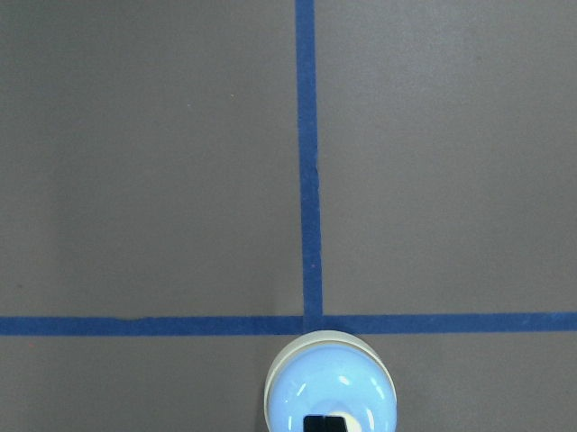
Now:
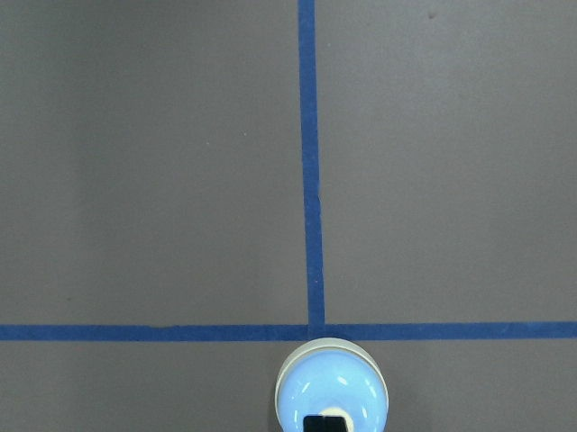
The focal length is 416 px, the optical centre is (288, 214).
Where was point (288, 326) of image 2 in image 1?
[280, 317]
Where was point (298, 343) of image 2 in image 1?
[292, 337]
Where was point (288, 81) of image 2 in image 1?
[282, 35]
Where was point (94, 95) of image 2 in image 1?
[54, 47]
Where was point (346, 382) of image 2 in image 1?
[349, 383]
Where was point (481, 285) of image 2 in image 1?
[500, 271]
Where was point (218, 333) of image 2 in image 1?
[198, 326]
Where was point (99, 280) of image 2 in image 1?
[57, 263]
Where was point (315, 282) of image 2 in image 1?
[312, 266]
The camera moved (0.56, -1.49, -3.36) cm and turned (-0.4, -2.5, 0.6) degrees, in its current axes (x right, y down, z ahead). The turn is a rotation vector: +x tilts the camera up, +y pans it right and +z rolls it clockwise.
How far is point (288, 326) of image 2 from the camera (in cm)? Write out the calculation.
Same point in image 1: (280, 317)
Lens distortion: small
Corrected for the turn = (280, 317) rotated by (0.4, 2.5, -0.6) degrees = (299, 314)
Shift in y = 314 - 326 = -12 px
Pixels from centre = 314 - 214 = 100 px
Depth = (focal length · move down - pixels from centre · move ahead) / shift = (416 · (-1.49) - 100 · (-3.36)) / (-12) = (-619.84 - (-336)) / (-12) = -283.84 / (-12) = 23.7 cm
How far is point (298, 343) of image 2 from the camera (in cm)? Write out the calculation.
Same point in image 1: (292, 337)
Lens distortion: small
Corrected for the turn = (292, 337) rotated by (0.4, 2.5, -0.6) degrees = (311, 334)
Shift in x = 311 - 298 = 13 px
Pixels from centre = 311 - 288 = 23 px
Depth = (focal length · move right - pixels from centre · move ahead) / shift = (416 · 0.56 - 23 · (-3.36)) / 13 = (232.96 - (-77.28)) / 13 = 310.24 / 13 = 23.9 cm
